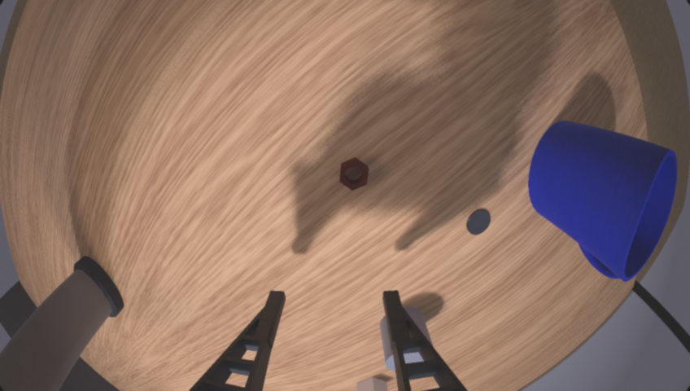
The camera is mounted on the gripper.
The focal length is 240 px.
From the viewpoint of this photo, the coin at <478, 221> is 6.3 inches away.
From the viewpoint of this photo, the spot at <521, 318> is 8.3 inches away.
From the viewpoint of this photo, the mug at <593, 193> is 3.4 inches away.
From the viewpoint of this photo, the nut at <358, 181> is 5.7 inches away.
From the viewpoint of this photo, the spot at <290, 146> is 5.6 inches away.
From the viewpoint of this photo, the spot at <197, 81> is 4.9 inches away.
